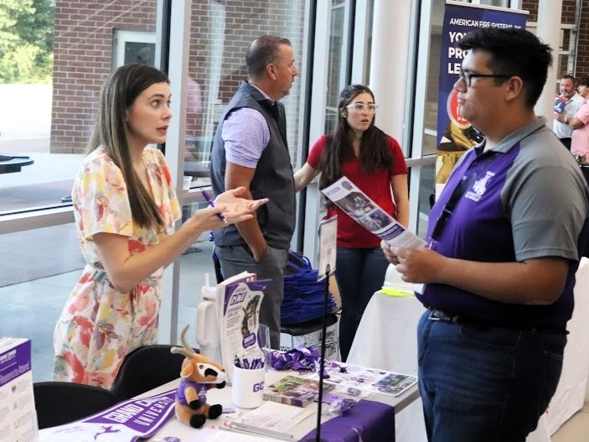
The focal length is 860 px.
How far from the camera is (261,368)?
85.2 inches

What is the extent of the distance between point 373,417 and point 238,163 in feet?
4.80

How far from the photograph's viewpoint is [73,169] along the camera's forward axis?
364 cm

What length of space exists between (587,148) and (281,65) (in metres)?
8.07

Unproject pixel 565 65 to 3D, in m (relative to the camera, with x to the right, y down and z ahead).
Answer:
(4.20, -2.40, 13.30)

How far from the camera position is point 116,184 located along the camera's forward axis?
2.31 metres

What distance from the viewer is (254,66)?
11.4 ft

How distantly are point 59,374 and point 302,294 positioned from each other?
165 cm

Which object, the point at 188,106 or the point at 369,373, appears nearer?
the point at 369,373

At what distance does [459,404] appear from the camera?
214cm

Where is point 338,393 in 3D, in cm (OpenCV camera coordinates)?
(12, 45, 225)

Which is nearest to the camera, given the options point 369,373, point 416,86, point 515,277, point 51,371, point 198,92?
point 515,277

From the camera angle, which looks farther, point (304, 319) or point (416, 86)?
point (416, 86)

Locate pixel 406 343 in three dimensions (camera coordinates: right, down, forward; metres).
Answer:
(0.47, 0.51, 3.58)

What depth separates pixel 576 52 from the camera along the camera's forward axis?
43.5 ft

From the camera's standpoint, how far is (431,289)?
7.25 feet

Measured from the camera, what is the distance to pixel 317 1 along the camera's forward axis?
5.43 metres

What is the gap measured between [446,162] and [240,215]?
9.92ft

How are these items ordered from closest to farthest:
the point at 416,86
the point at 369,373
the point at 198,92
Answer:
the point at 369,373 < the point at 198,92 < the point at 416,86

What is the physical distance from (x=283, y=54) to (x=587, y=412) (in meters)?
2.54

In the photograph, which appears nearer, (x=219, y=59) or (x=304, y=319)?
(x=304, y=319)

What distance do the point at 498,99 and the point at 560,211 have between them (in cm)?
35

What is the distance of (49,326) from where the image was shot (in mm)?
3870
